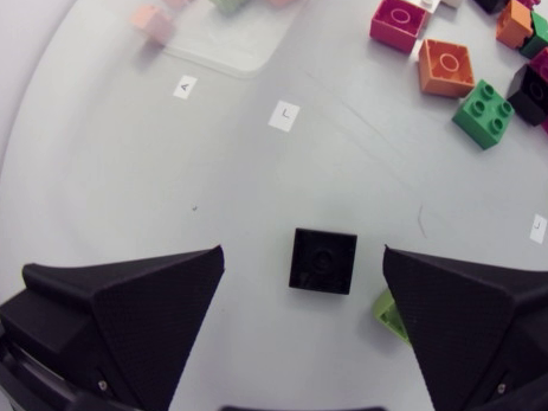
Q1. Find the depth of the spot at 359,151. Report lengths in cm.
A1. That's 15.2 cm.

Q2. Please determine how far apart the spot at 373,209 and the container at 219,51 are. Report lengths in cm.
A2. 15.9 cm or so.

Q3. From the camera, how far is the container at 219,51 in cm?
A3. The depth is 17.8 cm.

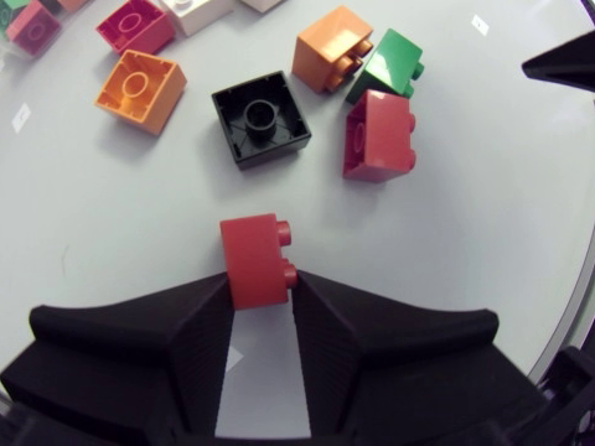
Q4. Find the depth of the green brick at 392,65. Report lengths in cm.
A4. That's 10.0 cm.

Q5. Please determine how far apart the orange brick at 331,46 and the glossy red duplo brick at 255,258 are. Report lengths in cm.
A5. 8.8 cm or so.

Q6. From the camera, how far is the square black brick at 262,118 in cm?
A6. The depth is 11.2 cm.

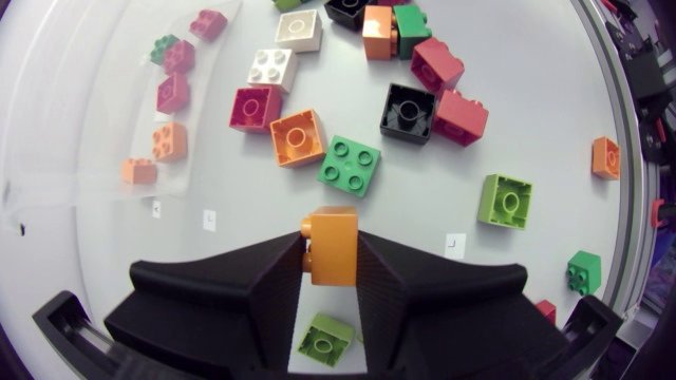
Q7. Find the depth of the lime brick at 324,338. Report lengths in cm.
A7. That's 14.2 cm.

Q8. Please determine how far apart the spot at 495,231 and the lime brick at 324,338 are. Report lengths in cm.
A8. 14.5 cm or so.

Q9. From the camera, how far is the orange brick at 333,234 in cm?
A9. The depth is 9.9 cm.

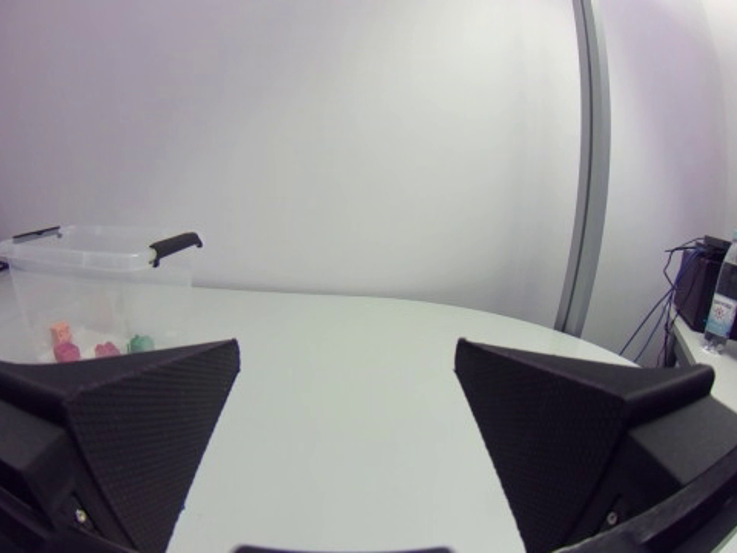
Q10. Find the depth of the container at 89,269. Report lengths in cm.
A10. That's 27.1 cm.

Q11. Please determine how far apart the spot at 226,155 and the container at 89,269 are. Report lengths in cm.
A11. 51.0 cm or so.

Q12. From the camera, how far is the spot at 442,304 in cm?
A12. The depth is 79.6 cm.

